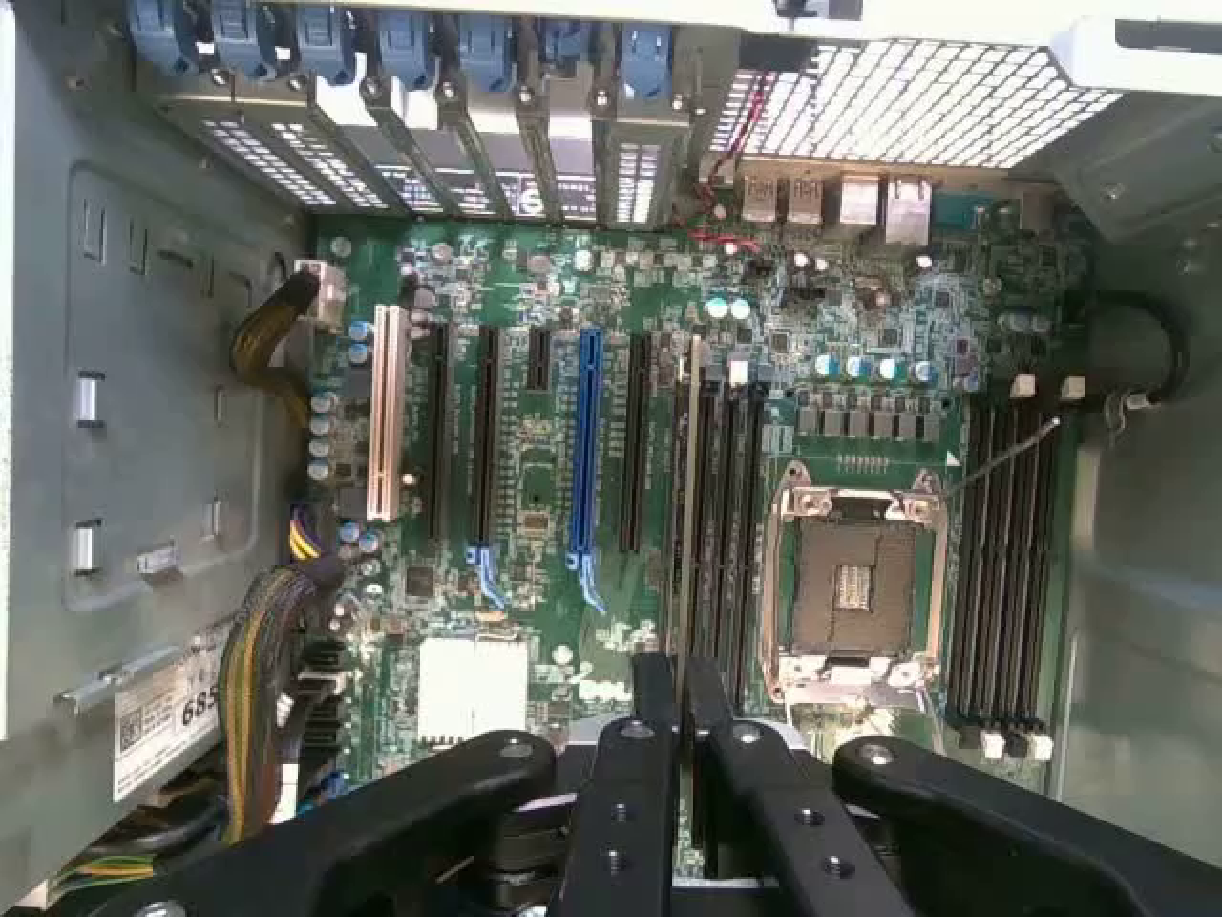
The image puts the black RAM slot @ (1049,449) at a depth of 31.0 cm.
